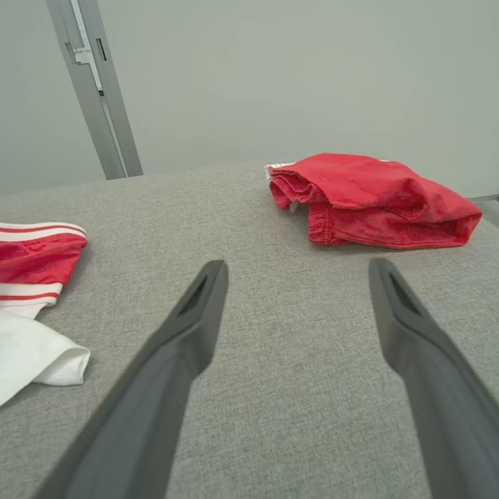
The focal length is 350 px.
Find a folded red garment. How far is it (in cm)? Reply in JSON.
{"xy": [378, 201], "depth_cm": 27.1}
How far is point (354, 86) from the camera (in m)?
0.739
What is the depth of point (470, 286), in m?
0.267
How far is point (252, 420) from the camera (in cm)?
18.6
